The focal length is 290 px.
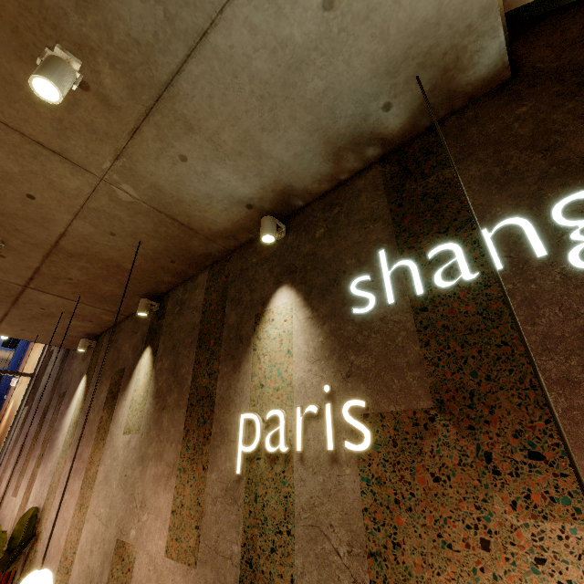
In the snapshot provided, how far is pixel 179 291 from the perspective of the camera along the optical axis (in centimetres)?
433

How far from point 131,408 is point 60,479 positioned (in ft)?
7.49

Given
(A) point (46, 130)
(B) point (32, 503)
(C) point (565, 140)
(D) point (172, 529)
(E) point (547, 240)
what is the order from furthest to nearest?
(B) point (32, 503) > (D) point (172, 529) > (A) point (46, 130) > (C) point (565, 140) > (E) point (547, 240)

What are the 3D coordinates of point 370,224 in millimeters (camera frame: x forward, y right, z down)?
(2348, 635, -547)

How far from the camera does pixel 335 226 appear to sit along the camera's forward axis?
8.56 feet

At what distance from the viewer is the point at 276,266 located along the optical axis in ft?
9.77

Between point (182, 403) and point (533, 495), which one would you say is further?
point (182, 403)

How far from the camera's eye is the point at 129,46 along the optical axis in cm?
181

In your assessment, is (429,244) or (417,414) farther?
(429,244)

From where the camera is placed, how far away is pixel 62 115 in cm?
217

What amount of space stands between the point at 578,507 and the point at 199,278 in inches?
154

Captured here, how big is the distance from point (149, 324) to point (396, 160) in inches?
164

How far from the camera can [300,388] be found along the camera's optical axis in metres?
2.22

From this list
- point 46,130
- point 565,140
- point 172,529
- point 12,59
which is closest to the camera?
point 565,140

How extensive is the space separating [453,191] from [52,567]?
6.32 metres

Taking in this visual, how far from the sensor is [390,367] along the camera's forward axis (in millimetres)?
1823

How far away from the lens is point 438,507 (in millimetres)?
1417

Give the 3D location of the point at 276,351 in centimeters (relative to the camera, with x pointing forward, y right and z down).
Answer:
(253, -13, 52)

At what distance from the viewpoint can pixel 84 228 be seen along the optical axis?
327cm

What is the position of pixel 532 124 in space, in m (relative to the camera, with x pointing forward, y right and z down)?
(1.78, 1.47, -1.02)

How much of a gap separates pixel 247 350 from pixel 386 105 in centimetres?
232

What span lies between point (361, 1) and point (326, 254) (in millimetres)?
1594

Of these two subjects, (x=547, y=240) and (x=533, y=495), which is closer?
(x=533, y=495)
